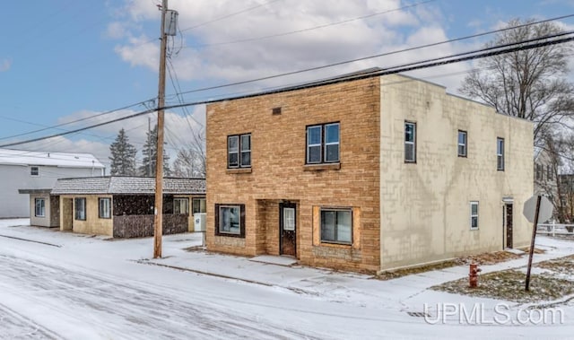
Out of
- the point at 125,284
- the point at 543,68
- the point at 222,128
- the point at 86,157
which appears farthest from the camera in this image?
the point at 86,157

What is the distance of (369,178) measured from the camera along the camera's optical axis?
16.2m

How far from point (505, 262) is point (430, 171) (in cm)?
489

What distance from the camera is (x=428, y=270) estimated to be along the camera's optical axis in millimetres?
16719

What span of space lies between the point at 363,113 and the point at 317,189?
317 centimetres

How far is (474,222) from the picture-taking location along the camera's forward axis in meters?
20.5

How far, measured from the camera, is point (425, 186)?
58.2 feet

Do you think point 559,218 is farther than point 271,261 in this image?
Yes

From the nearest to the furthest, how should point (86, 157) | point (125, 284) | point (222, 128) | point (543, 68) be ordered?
point (125, 284) → point (222, 128) → point (543, 68) → point (86, 157)

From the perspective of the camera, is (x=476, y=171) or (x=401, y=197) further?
(x=476, y=171)

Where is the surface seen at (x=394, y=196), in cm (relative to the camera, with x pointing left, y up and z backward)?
(-348, -84, -1647)

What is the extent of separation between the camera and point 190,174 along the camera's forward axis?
7300 cm

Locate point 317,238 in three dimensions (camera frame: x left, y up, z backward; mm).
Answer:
(-1077, -2372, -17641)

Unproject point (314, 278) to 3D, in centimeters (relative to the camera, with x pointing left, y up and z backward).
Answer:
(-83, -328, -1534)

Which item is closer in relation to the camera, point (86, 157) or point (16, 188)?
point (16, 188)

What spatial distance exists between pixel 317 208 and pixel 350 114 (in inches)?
138

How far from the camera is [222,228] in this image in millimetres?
21469

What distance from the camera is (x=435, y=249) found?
18078mm

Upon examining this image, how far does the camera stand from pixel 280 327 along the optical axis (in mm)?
9898

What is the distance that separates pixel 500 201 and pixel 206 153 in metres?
13.1

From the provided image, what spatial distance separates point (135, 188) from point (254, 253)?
42.8ft

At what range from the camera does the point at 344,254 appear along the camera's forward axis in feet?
54.9

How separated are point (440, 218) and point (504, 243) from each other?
5.98 meters
